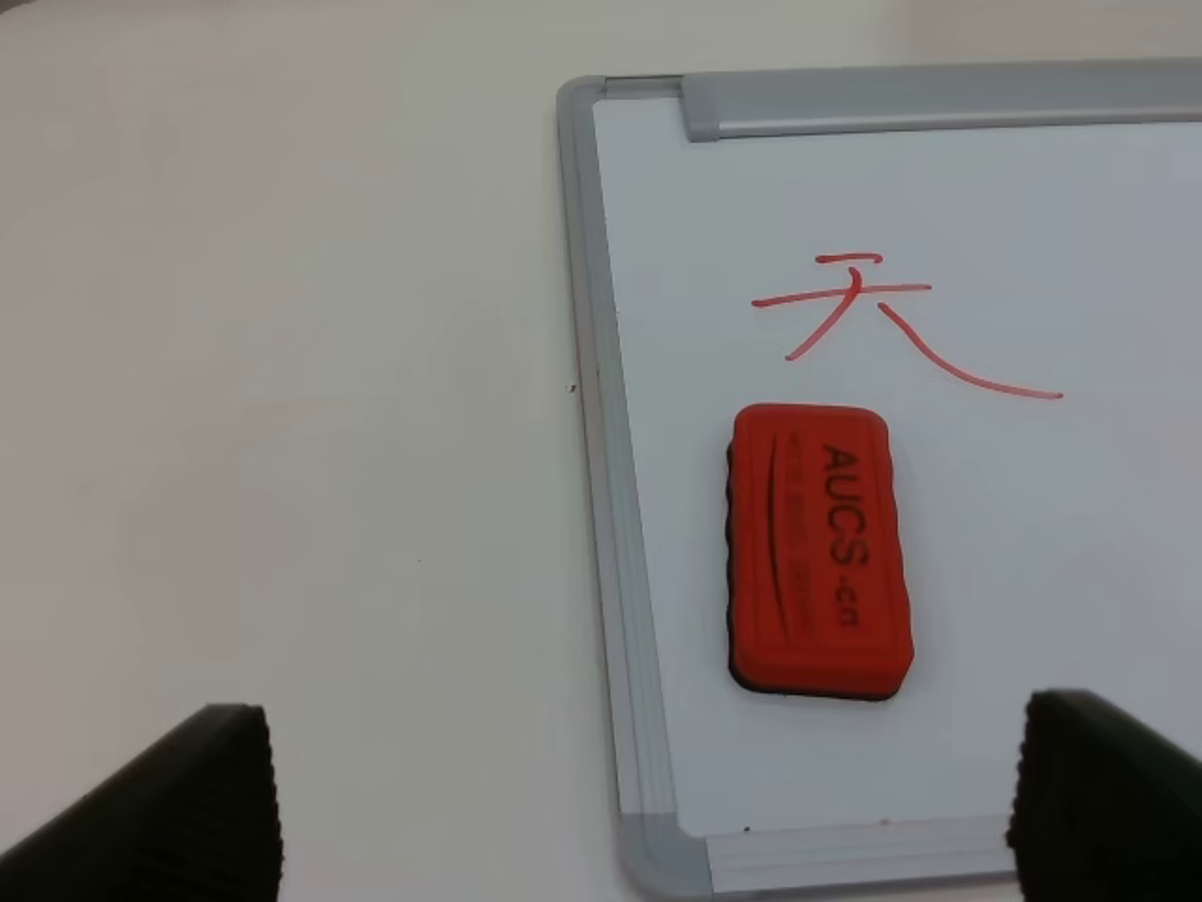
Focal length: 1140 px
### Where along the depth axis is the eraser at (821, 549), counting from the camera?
Roughly 0.396 m from the viewpoint.

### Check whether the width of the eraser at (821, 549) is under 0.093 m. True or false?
True.

